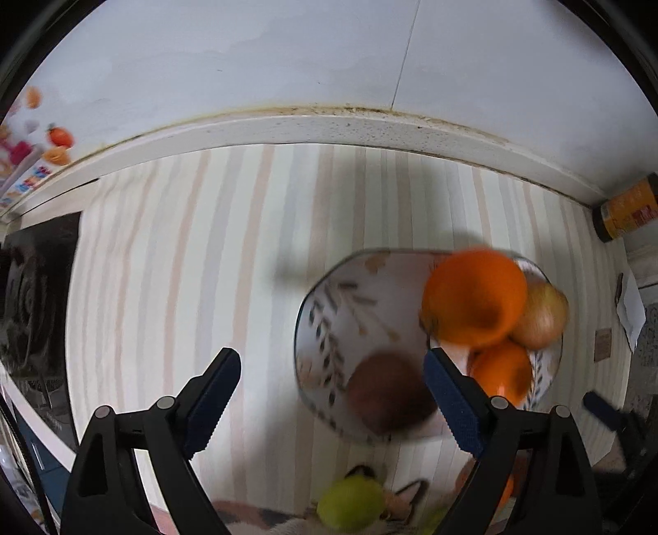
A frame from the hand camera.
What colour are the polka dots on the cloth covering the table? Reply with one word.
Stripes

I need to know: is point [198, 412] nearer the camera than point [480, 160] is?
Yes.

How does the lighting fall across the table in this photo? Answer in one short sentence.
The light is fairly soft, with blurry shadows around the dish.

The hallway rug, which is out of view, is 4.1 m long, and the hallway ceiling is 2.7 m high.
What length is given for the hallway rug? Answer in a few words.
4.1 m

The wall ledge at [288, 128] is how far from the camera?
0.227 meters.

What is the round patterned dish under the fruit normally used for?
Holding or serving food

